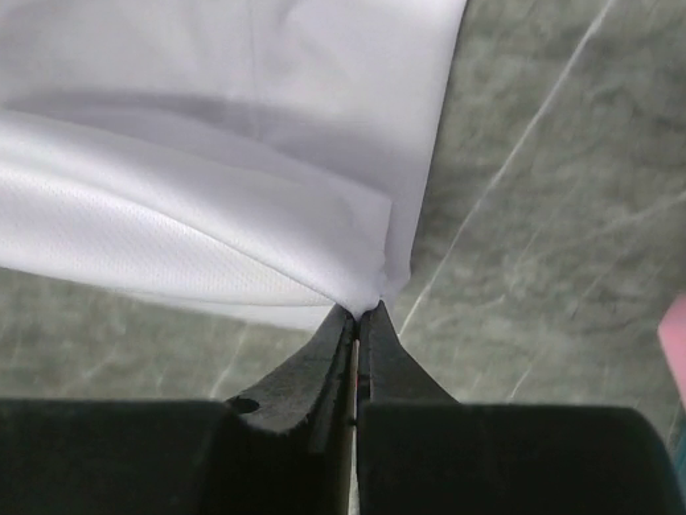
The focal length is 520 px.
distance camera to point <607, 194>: 0.242 metres.
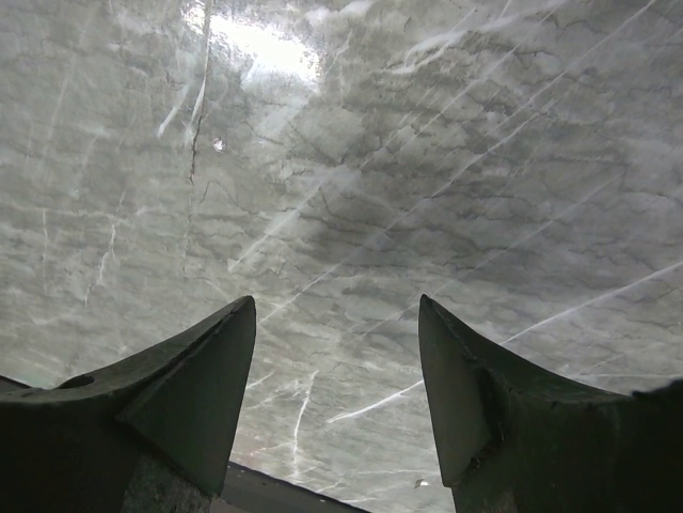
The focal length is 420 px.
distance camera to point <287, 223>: 0.163 metres.
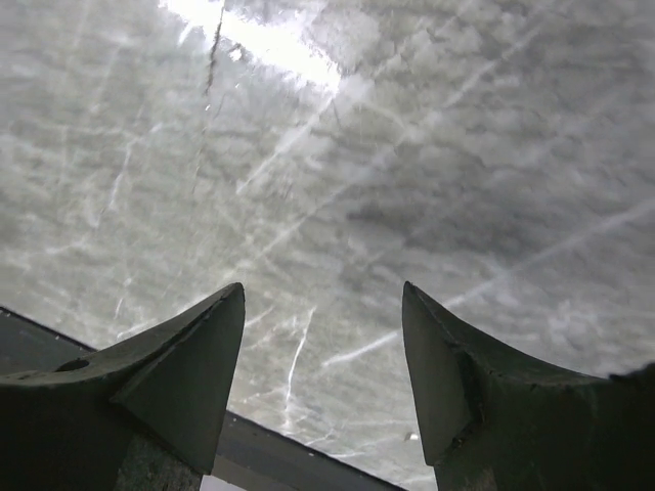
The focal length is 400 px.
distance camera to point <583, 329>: 0.178 metres.
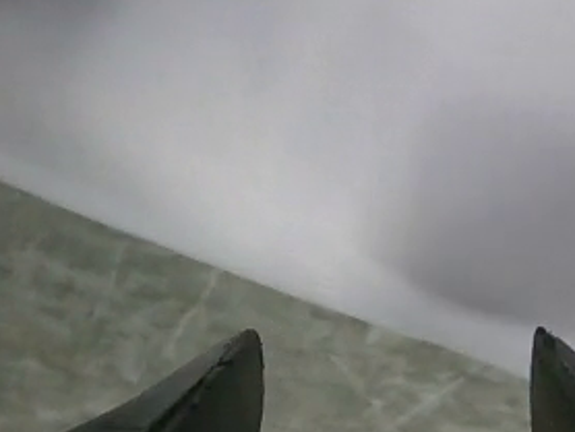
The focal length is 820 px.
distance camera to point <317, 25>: 0.186 metres.
